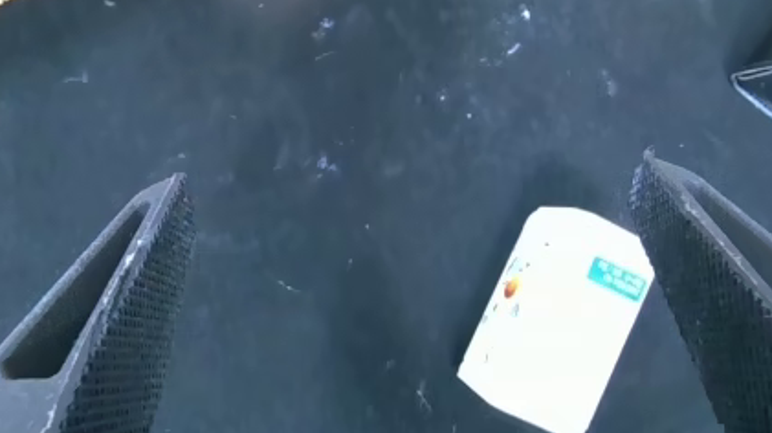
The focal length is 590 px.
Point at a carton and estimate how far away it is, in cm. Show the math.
Location: (560, 318)
Endpoints: (515, 415), (603, 219)
Apparent span = √((603 - 515)² + (415 - 219)²) = 215 px
True span ≈ 7.8 cm
Depth = focal length × true span / apparent span = 590 × 7.8 / 215 = 21.4 cm
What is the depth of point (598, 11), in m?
0.26
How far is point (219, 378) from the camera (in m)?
0.24
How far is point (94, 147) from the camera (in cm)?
22.8
